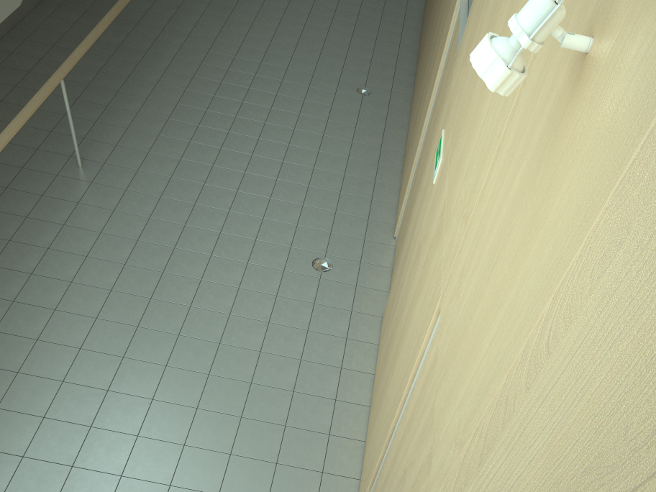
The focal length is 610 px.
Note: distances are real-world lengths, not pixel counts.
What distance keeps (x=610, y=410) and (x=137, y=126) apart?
6680mm

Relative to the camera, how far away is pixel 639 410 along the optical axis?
28.2 inches

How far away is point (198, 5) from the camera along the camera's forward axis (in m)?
9.25

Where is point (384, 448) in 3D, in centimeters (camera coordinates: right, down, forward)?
(30, 105, 312)

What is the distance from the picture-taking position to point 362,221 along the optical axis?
20.3ft

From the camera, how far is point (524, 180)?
5.21ft

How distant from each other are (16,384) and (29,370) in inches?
5.5

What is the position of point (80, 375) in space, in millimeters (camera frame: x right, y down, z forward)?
(-1784, 907, 4351)

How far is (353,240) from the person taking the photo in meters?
5.95

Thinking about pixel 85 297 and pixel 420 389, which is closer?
pixel 420 389

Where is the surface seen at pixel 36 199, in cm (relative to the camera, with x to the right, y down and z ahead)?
(-259, -38, 578)

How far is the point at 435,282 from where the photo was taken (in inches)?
105

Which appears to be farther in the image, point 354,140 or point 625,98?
point 354,140

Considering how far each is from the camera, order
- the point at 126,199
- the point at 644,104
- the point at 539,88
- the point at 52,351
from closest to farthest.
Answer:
the point at 644,104 < the point at 539,88 < the point at 52,351 < the point at 126,199

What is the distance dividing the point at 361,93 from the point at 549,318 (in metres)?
7.22

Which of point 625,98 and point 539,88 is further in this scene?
point 539,88

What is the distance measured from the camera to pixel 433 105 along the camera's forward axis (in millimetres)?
5226

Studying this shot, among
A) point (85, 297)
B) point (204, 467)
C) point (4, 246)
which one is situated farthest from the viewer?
point (4, 246)

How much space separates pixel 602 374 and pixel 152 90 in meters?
7.25

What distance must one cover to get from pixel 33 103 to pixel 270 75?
3370mm

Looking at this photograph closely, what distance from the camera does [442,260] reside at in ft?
8.60

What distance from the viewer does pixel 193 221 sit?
19.2 ft

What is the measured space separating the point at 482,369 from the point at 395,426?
1580 millimetres
